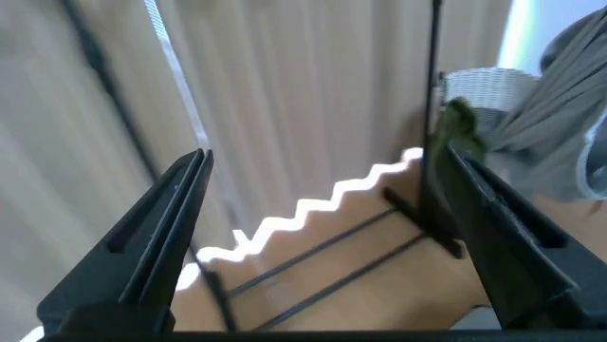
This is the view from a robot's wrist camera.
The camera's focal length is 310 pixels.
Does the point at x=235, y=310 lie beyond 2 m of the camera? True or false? False.
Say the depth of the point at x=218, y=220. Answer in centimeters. Somewhere near 104.8 cm.
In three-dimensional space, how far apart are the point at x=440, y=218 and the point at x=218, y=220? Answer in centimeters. About 75.5 cm apart.
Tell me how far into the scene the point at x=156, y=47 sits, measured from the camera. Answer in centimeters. The point at x=156, y=47 sits about 72.7 cm away.
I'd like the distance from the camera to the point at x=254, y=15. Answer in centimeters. It's 79.5 cm away.
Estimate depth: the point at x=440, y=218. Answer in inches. I'd estimate 41.3 in.
